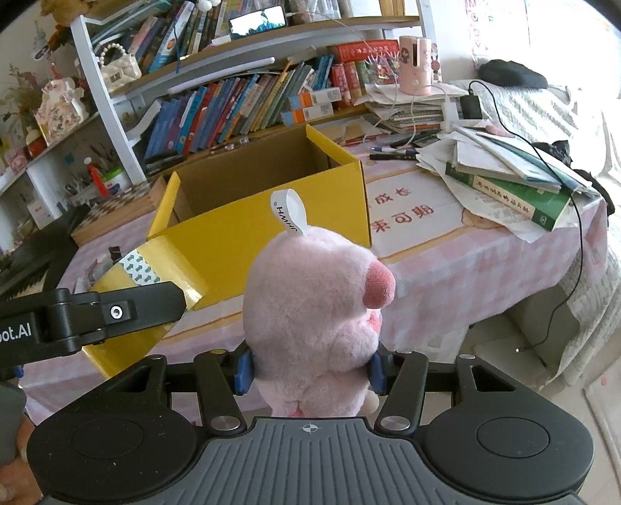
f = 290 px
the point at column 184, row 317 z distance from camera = 34.5 cm
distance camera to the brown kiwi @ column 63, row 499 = Not in this picture
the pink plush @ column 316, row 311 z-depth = 10.2 cm
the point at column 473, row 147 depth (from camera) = 44.0 cm
